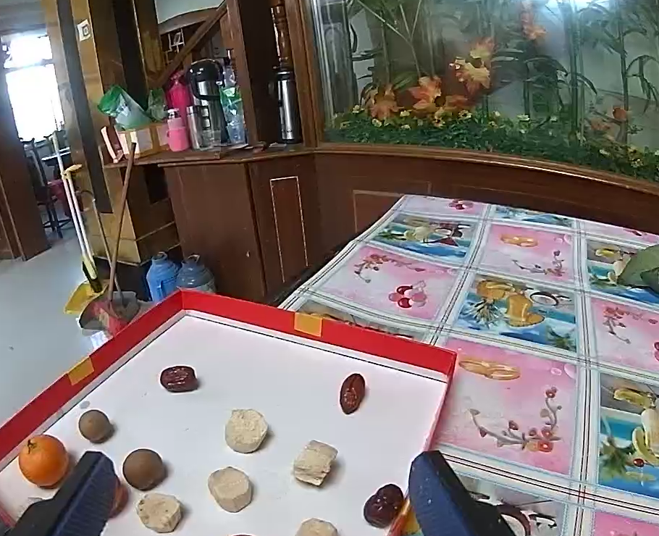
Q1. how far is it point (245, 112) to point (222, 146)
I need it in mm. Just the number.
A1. 169

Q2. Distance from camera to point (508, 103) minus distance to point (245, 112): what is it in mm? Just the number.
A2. -320

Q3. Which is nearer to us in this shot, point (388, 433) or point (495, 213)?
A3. point (388, 433)

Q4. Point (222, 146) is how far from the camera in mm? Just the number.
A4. 1684

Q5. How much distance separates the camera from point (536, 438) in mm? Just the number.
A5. 277

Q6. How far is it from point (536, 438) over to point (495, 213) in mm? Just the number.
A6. 446

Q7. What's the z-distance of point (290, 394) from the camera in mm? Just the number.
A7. 317

